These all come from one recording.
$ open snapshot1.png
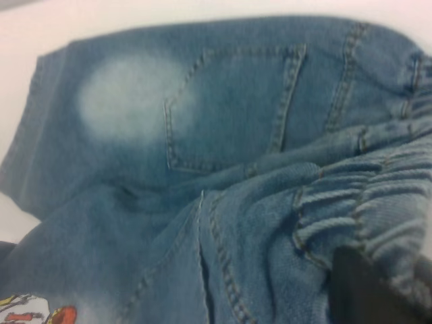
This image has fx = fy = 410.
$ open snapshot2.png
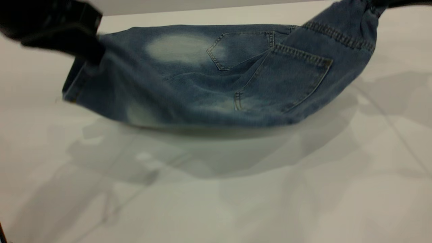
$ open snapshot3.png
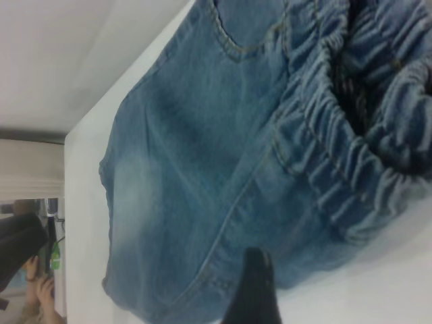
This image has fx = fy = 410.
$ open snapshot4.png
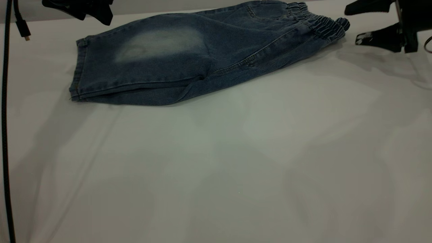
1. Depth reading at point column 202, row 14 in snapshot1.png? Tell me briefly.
Looks like 0.475 m.
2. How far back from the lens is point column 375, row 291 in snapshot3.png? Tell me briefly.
Estimated at 0.221 m.
